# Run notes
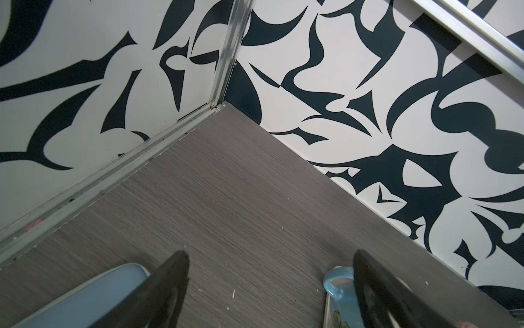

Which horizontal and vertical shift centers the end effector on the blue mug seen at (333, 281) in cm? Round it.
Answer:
Move 12 centimetres to the right and 24 centimetres down.
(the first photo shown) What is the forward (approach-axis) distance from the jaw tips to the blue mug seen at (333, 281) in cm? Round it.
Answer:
Approx. 14 centimetres.
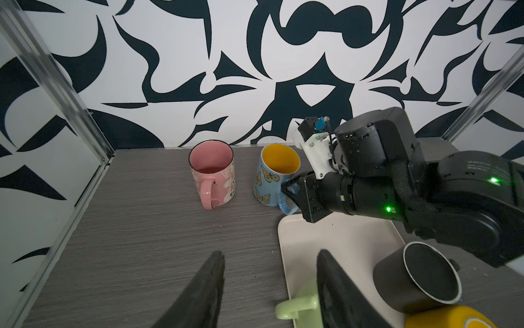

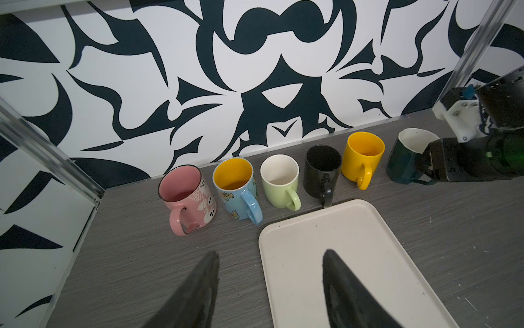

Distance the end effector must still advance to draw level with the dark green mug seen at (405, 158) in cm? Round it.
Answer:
29 centimetres forward.
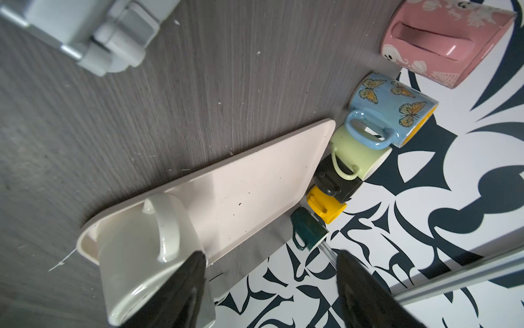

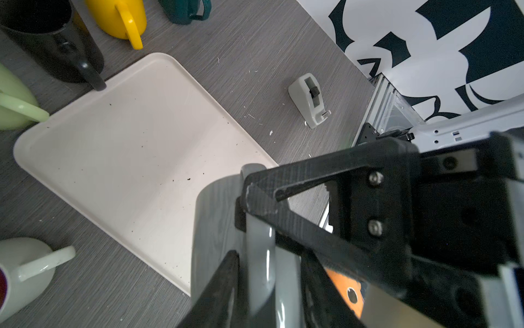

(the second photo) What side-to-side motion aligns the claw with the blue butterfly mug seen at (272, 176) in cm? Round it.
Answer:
It's 1 centimetre to the right.
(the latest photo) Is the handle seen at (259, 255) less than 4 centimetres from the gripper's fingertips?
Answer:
Yes
